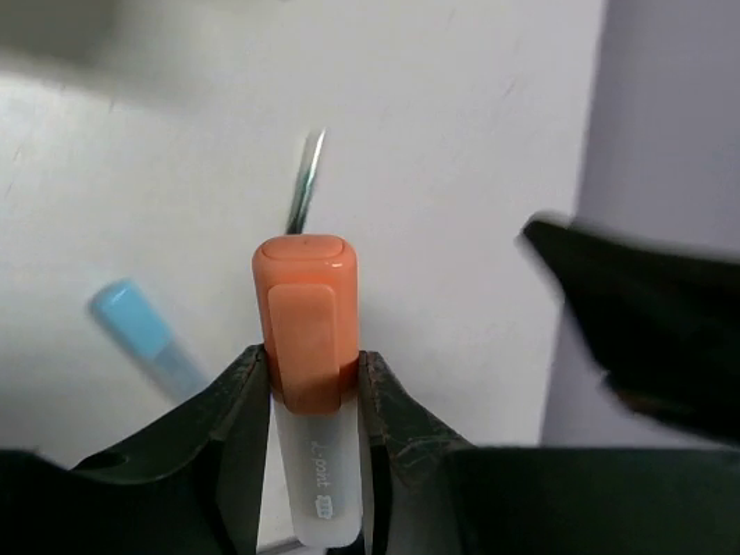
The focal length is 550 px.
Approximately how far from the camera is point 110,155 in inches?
11.52

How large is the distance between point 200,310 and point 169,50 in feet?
0.506

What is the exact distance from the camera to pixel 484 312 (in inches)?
22.30

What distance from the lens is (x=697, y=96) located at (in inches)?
24.91

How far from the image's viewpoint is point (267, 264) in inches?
4.77

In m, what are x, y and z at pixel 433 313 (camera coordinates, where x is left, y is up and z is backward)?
(-0.058, -0.034, -0.506)

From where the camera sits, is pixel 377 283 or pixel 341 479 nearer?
pixel 341 479

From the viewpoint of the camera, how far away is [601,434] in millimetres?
666

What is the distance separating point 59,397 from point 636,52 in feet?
2.347

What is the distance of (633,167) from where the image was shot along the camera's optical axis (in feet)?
2.206

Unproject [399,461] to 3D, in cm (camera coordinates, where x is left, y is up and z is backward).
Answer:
(-0.4, -2.5, -7.4)

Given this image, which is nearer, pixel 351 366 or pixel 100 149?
pixel 351 366

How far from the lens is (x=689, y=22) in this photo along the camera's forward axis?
2.120 feet

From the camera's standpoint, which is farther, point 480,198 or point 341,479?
point 480,198

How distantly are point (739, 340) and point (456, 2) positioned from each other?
383 mm

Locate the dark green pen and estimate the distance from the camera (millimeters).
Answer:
(305, 184), 386 millimeters

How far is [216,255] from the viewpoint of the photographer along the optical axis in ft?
1.130

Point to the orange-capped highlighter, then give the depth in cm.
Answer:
(308,326), 12.7 cm

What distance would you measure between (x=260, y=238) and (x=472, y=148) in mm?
243
